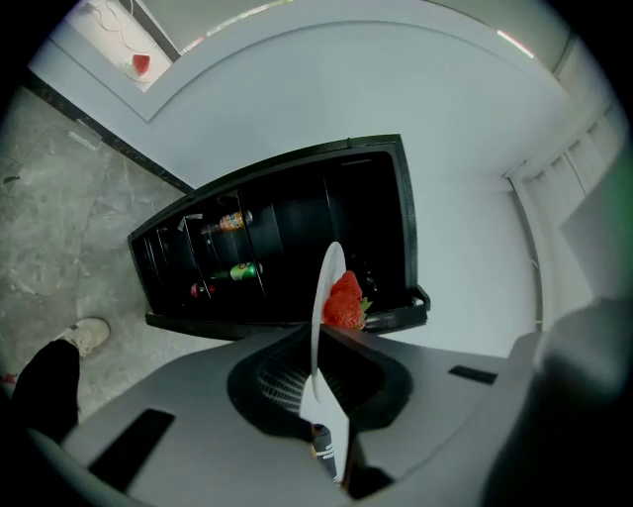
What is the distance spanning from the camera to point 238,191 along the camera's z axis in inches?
13.31

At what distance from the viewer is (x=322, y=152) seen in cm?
26.0

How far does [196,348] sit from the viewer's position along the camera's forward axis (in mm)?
635

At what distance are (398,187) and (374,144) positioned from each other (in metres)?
0.099

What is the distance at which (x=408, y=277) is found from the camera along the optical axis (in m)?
0.301

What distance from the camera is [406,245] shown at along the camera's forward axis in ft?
0.944

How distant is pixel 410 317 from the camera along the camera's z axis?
275 mm

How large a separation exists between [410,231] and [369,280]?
154mm

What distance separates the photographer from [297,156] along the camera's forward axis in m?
0.268

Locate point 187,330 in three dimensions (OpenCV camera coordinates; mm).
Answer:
(-436, 259, 377)

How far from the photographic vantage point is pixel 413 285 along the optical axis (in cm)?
30.1

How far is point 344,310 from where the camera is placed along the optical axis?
121 mm

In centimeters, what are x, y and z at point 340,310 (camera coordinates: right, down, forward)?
(2.0, 4.8, 12.0)

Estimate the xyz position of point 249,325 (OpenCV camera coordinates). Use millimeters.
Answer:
(-169, 181, 338)
